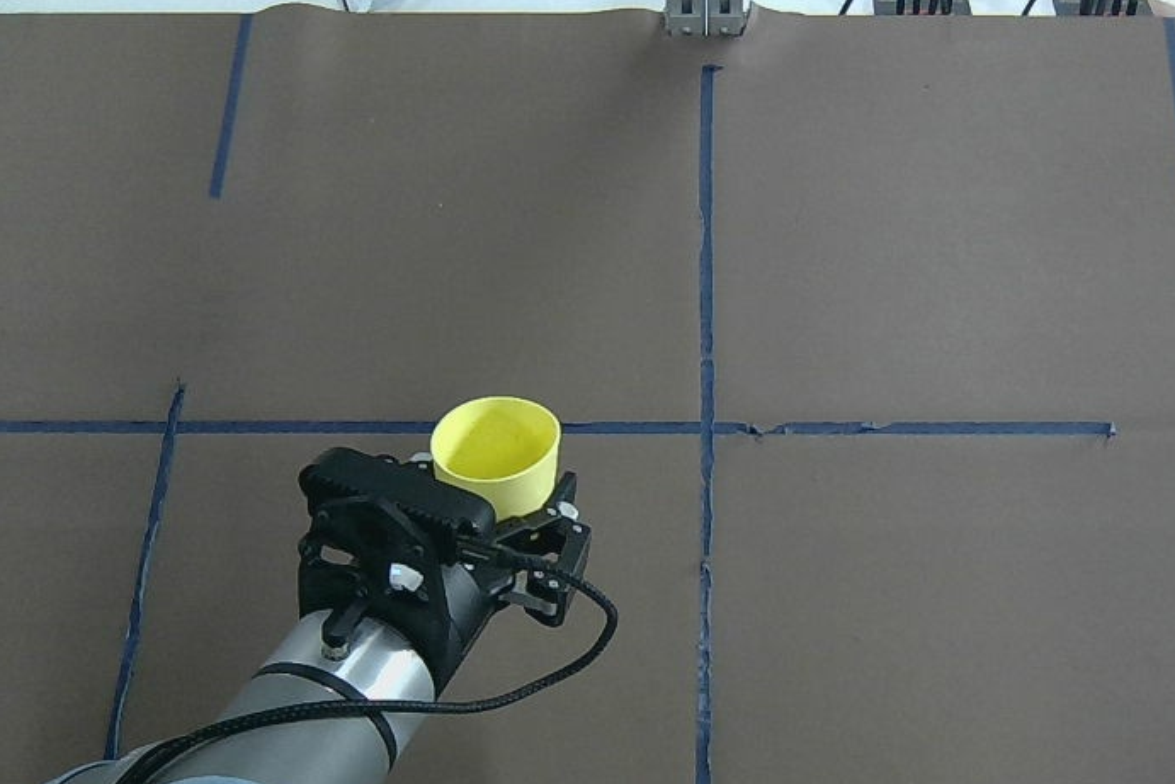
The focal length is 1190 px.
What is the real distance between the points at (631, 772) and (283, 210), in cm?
54.5
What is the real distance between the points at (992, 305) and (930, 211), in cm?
9.9
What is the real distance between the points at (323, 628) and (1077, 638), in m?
0.527
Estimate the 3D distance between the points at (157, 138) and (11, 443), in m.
0.287
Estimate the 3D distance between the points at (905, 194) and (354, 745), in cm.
67.5
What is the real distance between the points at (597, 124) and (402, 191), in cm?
17.1
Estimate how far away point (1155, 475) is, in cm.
89.0
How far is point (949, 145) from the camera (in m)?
0.994
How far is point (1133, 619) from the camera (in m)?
0.850
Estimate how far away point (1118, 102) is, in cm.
101.2
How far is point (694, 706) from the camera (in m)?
0.823
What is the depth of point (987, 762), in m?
0.812
